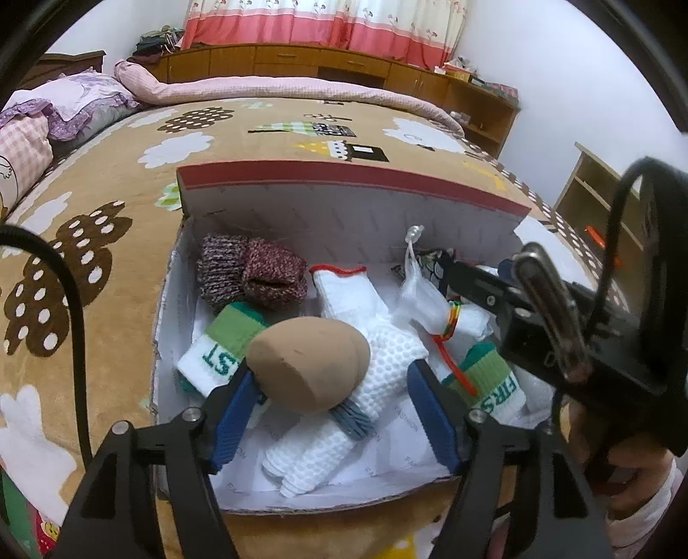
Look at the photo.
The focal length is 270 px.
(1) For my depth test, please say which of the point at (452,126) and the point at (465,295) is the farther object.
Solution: the point at (452,126)
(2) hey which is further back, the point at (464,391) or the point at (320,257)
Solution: the point at (320,257)
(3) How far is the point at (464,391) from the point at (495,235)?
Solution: 6 in
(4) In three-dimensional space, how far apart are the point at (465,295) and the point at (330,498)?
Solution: 5 in
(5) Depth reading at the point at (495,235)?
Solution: 8 in
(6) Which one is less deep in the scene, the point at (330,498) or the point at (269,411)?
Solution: the point at (330,498)
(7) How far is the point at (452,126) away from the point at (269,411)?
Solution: 52 in
